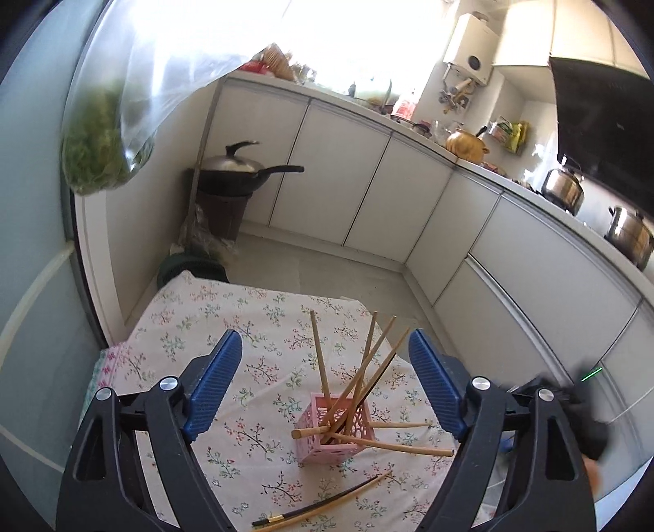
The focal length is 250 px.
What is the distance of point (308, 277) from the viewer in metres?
1.15

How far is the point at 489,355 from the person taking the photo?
0.75m

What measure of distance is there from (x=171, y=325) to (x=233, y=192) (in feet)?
1.93

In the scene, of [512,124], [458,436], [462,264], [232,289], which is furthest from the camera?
[512,124]

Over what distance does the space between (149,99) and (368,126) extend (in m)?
1.06

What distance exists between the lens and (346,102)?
924 millimetres

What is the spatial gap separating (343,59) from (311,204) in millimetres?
1076

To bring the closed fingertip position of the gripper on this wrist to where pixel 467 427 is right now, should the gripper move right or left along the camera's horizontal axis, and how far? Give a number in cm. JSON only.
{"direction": "right", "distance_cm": 4.5}

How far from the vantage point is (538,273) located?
2.048 ft

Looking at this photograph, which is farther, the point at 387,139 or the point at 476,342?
the point at 387,139

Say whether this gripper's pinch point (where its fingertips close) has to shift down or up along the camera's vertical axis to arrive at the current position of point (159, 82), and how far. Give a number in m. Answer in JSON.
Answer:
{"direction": "up", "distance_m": 0.175}

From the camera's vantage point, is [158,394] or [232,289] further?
[232,289]

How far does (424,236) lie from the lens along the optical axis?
1311 mm

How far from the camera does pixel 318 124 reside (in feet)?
3.18

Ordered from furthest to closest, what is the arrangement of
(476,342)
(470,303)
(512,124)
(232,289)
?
(512,124), (470,303), (476,342), (232,289)

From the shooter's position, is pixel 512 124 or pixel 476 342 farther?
pixel 512 124

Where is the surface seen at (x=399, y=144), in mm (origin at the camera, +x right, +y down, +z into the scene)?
(339, -580, 1053)

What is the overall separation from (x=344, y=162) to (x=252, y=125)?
45.0 cm

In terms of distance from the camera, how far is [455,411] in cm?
6.9

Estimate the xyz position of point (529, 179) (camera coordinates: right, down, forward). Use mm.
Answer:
(1271, -552, 1133)

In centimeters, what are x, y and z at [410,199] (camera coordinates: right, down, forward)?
(42.8, -35.3, 121.9)

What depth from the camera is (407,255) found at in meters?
1.43

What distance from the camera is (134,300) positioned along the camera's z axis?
0.63 m

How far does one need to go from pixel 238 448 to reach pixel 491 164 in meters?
1.81

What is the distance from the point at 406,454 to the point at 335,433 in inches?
6.73

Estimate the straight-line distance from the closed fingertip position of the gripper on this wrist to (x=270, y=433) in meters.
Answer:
0.28

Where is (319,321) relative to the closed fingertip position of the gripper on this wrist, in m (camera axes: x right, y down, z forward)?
(-0.015, 0.080, 0.397)
